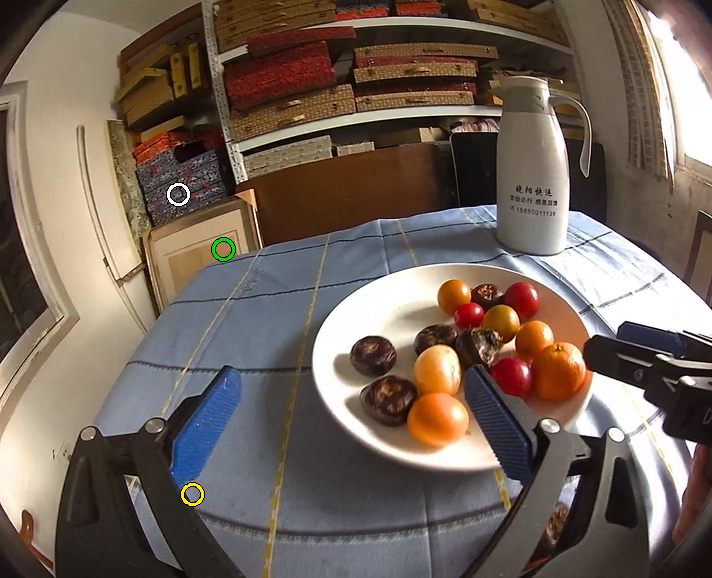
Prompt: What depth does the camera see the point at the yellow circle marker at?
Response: about 151 millimeters

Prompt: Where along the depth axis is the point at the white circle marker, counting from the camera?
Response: about 1130 millimeters

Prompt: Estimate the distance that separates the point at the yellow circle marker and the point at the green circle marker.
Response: about 1117 millimeters

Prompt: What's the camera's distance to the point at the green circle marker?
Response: about 1112 millimeters

